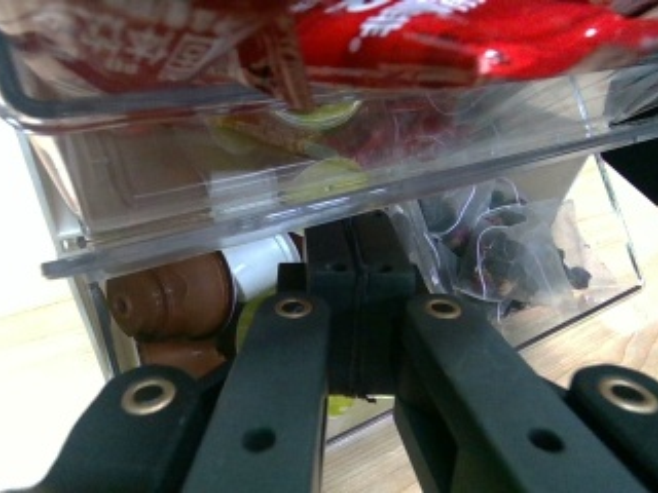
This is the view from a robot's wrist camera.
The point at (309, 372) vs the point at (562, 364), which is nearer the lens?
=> point at (309, 372)
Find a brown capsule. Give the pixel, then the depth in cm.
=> (169, 302), 16.4 cm
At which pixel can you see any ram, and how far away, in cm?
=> Not visible.
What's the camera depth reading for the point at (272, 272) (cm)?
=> 19.0
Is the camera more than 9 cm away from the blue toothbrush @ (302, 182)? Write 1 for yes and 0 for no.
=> Not visible.
